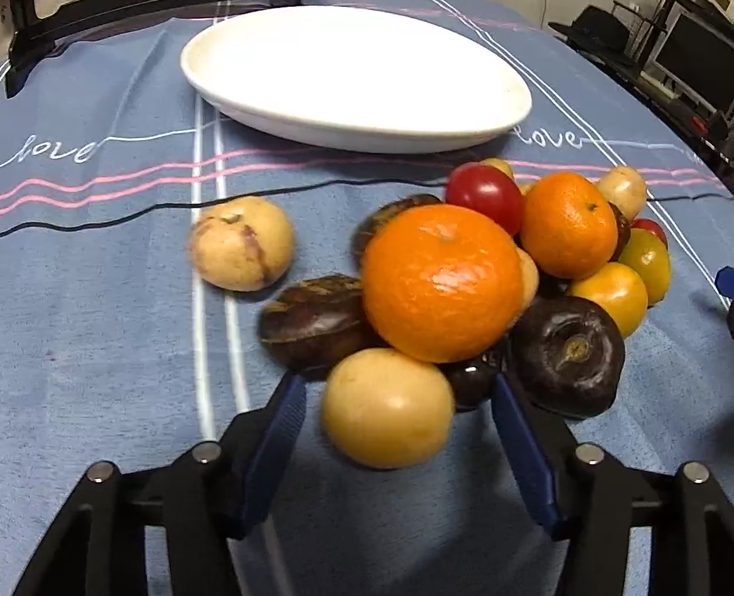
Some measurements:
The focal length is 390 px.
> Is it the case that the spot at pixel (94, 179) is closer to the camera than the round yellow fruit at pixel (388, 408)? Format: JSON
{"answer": false}
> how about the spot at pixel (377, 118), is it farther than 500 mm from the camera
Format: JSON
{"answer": false}
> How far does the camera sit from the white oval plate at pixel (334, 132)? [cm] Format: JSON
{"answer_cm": 17.0}
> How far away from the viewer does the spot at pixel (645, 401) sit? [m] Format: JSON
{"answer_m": 0.139}
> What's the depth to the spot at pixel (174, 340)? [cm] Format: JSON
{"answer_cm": 13.2}
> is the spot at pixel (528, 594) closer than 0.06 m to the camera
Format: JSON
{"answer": false}
